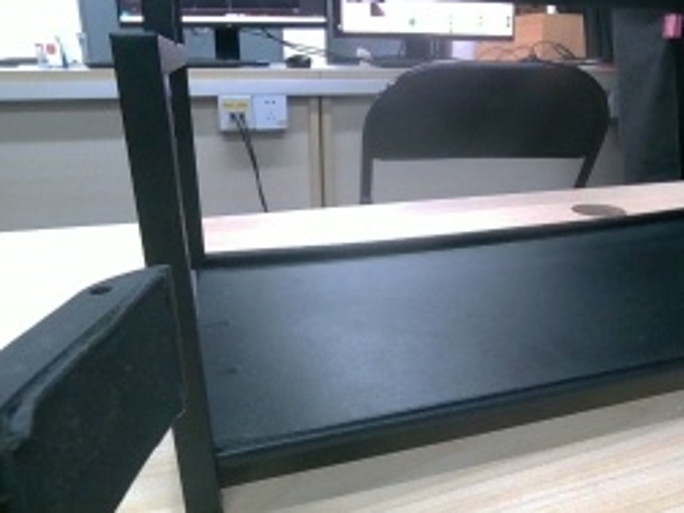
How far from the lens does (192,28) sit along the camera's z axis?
176.6 cm

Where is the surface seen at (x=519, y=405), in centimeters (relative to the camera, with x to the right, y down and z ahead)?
(7.4, 6.2, 24.2)

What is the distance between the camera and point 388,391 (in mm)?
252

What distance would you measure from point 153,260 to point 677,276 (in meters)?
0.346

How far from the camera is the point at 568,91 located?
1.046 metres

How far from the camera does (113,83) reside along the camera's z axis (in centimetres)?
143.0

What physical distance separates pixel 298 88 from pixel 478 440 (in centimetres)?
140.8

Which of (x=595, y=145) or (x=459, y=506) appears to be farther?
(x=595, y=145)

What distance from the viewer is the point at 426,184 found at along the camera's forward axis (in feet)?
5.670

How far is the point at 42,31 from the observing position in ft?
10.929

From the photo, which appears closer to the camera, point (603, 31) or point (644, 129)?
point (644, 129)

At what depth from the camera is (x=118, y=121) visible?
4.843 ft

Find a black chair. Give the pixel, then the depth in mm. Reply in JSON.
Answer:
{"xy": [480, 126], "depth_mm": 1073}

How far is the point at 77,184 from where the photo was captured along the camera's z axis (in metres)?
1.503

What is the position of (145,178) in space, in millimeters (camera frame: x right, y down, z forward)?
(-53, -21, 168)

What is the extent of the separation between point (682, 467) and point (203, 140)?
1454 millimetres

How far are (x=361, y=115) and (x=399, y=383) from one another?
4.688 feet
